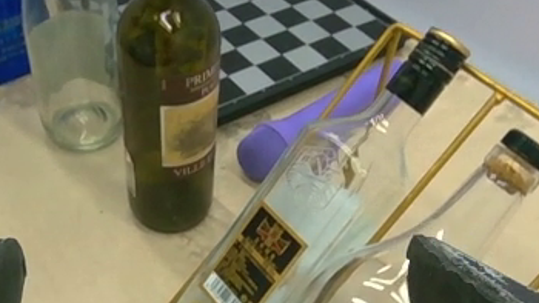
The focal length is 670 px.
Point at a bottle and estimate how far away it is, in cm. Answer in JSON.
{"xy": [170, 39], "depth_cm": 43.9}
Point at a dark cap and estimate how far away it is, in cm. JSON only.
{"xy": [519, 145], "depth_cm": 33.8}
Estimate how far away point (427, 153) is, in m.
0.655
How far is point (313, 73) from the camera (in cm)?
70.5
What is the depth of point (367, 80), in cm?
68.5
